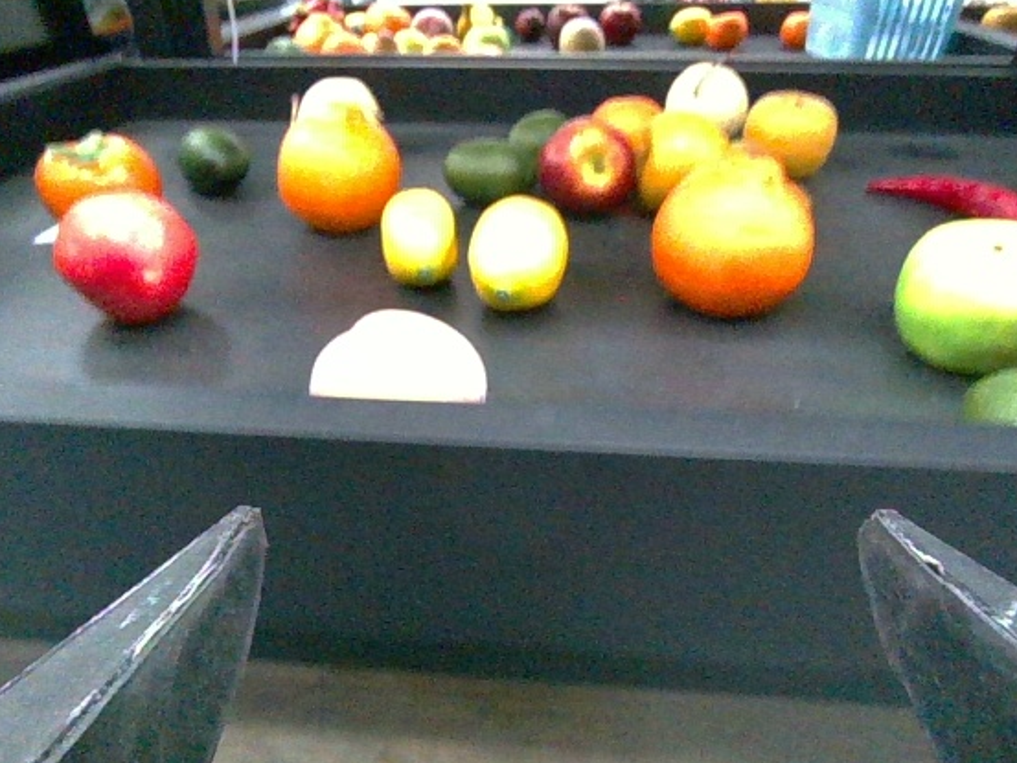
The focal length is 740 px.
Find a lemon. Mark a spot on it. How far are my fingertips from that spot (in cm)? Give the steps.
Where the fingertips would meet: at (554, 537), depth ~ 10.0 cm
Lemon: at (519, 249), depth ~ 46.0 cm
Ahead = object depth - fingertip depth = 46.0 - 10.0 = 36.0 cm
Right of the fingertips ~ 0.6 cm
Down from the fingertips ~ -10.0 cm
Distance = sqrt(ahead**2 + right**2 + down**2) = sqrt(36.0**2 + 0.6**2 + (-10.0)**2) = 37.4 cm
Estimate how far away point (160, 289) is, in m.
0.451
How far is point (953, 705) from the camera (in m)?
0.082
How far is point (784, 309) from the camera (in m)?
0.471
